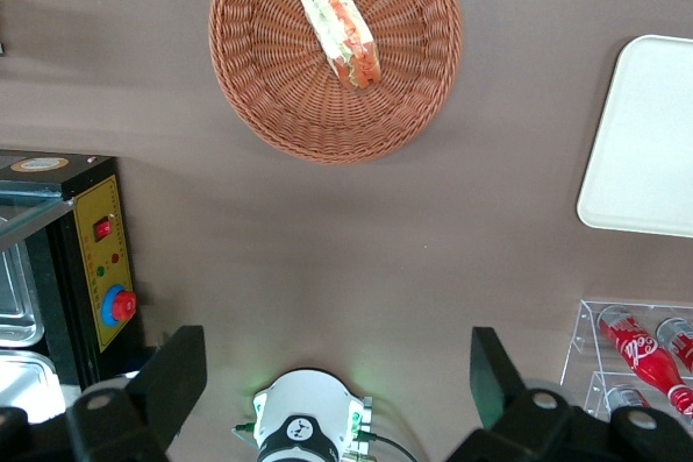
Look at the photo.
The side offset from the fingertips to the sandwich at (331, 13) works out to 3 cm to the left.
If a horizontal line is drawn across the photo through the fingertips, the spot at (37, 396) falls below it.
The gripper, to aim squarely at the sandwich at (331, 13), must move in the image up.
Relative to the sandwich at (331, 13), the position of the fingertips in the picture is lower.
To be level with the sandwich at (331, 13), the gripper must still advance 35 cm.
